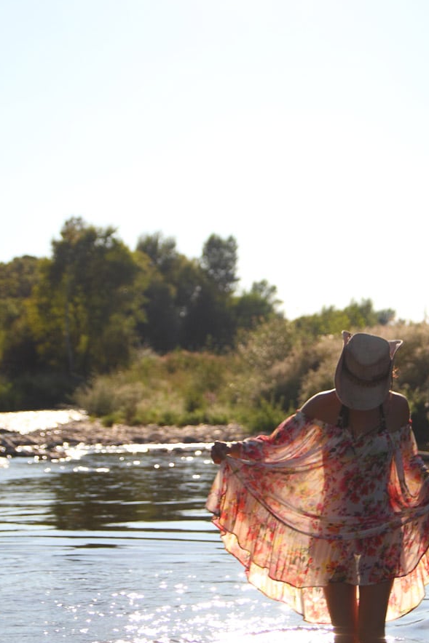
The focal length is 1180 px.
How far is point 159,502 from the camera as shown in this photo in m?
14.2

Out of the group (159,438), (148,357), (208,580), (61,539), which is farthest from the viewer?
(148,357)

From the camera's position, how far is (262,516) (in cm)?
670

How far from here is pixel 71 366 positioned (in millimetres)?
51713

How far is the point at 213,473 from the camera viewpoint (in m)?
18.5

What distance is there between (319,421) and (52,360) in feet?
152

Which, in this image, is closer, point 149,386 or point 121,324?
point 149,386

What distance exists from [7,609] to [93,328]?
45.3 meters

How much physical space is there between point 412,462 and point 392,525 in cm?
39

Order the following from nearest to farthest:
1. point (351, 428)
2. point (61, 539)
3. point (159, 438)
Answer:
point (351, 428), point (61, 539), point (159, 438)

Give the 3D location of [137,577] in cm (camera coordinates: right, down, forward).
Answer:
(-58, 194, 899)

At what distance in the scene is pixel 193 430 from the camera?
28497mm

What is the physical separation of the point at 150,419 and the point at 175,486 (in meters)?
15.4

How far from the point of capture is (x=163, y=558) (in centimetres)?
986

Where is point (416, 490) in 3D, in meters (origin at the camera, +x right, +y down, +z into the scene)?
(1.13, 0.95, 6.59)

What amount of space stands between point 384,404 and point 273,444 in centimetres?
70

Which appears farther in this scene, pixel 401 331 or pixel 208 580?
pixel 401 331

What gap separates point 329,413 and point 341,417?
8cm

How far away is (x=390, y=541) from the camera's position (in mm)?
6380

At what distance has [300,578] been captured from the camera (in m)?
6.54

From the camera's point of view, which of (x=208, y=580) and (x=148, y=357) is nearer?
(x=208, y=580)

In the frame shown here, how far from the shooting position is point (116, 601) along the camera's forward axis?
811 cm

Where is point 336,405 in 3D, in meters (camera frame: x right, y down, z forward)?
(0.66, 0.46, 6.44)
